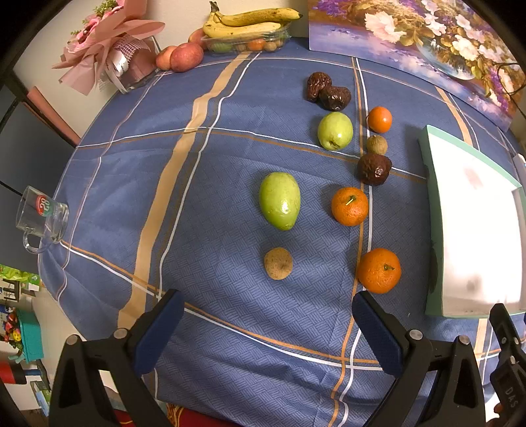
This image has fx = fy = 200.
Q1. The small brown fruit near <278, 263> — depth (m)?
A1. I'd say 0.163 metres.

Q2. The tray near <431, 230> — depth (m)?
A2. I'd say 0.163 metres.

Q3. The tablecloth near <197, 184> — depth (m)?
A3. I'd say 0.214 metres.

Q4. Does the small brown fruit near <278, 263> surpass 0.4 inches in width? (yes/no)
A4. Yes.

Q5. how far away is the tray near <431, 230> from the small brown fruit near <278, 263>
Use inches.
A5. Looks like 6.7 inches.

